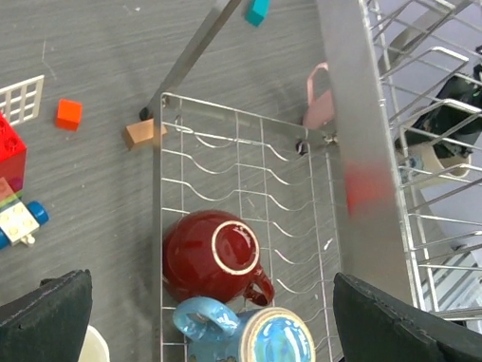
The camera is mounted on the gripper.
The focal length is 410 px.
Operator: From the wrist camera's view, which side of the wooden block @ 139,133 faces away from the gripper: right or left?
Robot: Left
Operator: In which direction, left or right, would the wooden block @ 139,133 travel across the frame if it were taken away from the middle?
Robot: Left
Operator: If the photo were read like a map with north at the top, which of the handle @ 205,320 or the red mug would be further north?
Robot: The red mug
